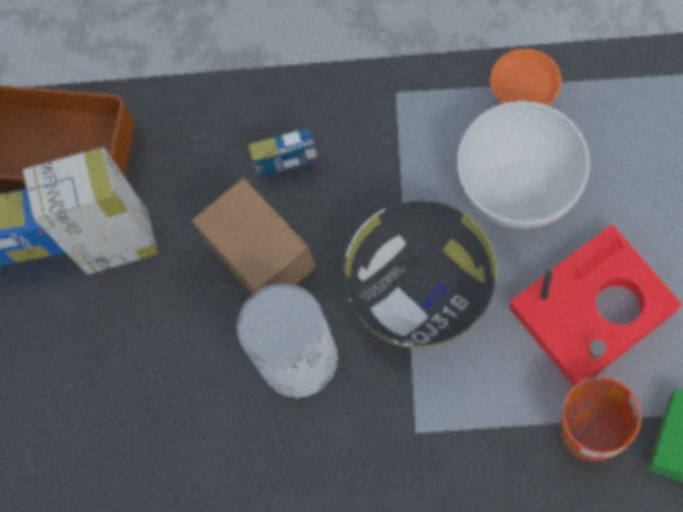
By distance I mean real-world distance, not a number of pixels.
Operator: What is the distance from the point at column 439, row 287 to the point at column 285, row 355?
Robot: 18.7 cm
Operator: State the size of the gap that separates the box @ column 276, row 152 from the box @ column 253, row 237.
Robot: 2.5 cm
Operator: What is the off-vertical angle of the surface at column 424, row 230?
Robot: 42 deg
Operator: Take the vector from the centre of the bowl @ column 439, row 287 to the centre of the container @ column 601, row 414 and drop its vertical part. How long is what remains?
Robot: 19.1 cm
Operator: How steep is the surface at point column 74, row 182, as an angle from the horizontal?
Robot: 0 deg
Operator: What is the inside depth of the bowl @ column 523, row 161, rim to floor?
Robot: 5.1 cm
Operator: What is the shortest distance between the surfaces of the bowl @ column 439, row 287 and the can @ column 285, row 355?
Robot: 2.6 cm
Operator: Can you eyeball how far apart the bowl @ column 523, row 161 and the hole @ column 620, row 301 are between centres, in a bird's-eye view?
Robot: 14.3 cm
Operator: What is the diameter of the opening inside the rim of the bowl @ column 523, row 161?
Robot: 11.0 cm
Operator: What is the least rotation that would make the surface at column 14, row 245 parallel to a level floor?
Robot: 90 deg
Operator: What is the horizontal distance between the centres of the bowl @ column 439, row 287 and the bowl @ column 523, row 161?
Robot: 13.3 cm
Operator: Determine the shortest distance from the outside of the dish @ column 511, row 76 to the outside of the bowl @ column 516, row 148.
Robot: 1.9 cm
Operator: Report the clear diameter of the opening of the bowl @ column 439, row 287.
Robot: 12.6 cm
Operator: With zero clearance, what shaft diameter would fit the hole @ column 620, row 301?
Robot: 4.2 cm
